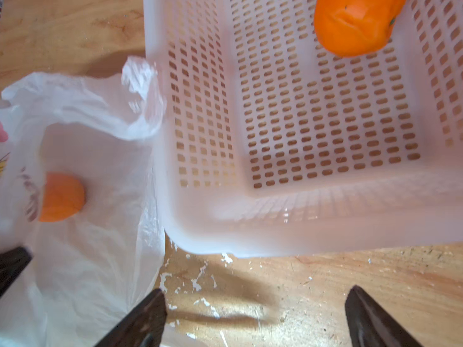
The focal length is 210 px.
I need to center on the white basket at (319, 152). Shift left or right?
right

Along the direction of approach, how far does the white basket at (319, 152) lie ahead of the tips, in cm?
15.6

